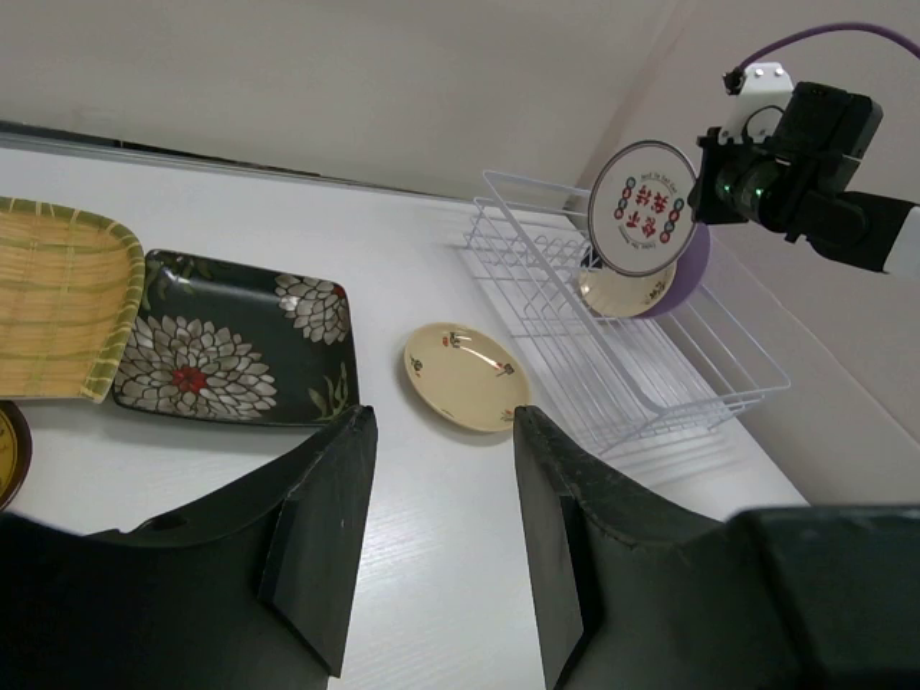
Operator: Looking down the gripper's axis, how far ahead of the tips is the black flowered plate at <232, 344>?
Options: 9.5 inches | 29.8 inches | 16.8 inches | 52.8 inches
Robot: 9.5 inches
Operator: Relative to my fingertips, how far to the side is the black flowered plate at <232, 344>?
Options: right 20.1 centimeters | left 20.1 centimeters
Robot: left 20.1 centimeters
